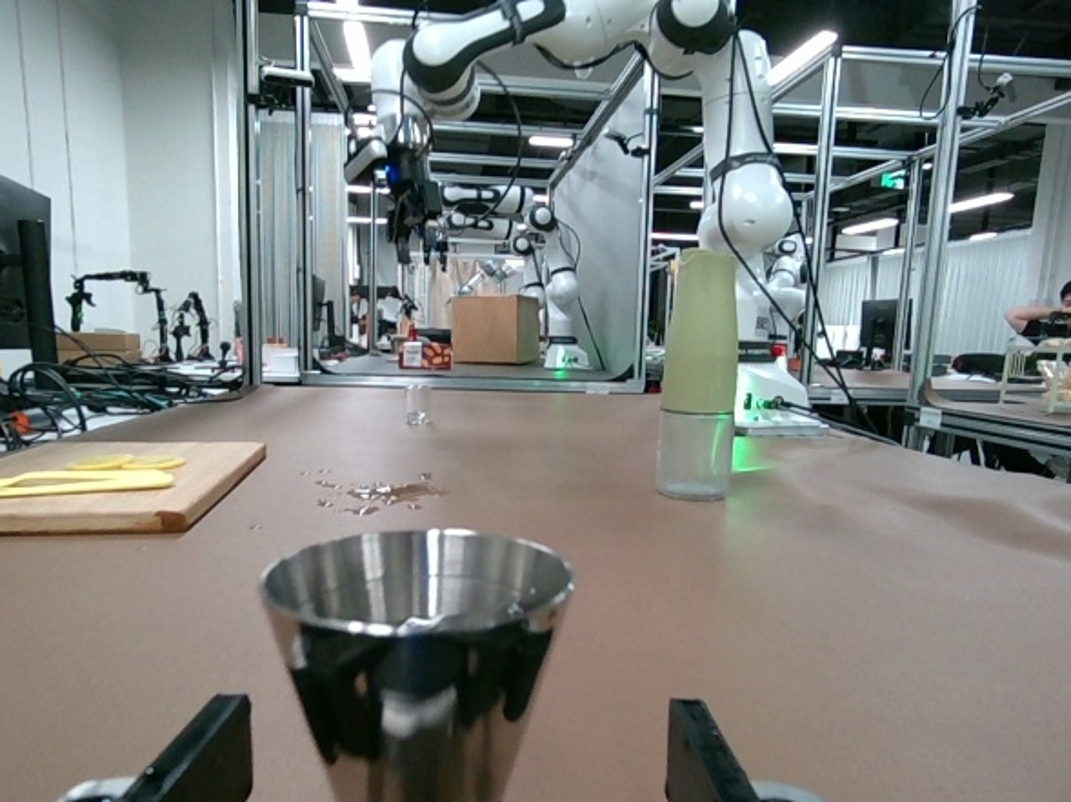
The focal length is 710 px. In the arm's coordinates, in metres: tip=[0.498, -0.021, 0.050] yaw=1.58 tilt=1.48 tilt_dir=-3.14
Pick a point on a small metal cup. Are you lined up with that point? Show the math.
Small metal cup: at (417, 677)
Where the gripper would land if lowered straight down: below the picture
Gap right in the picture ~ -0.006 m
Gap up in the picture ~ -0.032 m (measured in the arm's xy plane; from this camera angle, the point appears above the landing spot)
Picture right, in the arm's axes = (cos(yaw), sin(yaw)) = (cos(1.58), sin(1.58)) = (-0.009, 1.000)
Picture up, in the arm's axes = (-sin(yaw), cos(yaw)) = (-1.000, -0.009)
Move = gap right * picture right + gap up * picture up = -0.006 * (-0.009, 1.000) + (-0.032) * (-1.000, -0.009) = (0.032, -0.006) m
Target = tip + move = (0.498, -0.021) + (0.032, -0.006) = (0.530, -0.027) m
Distance to move = sqrt(0.032**2 + (-0.006)**2) = 0.033 m
Lined up (within 0.02 m)? 0.033 >= 0.02, so no
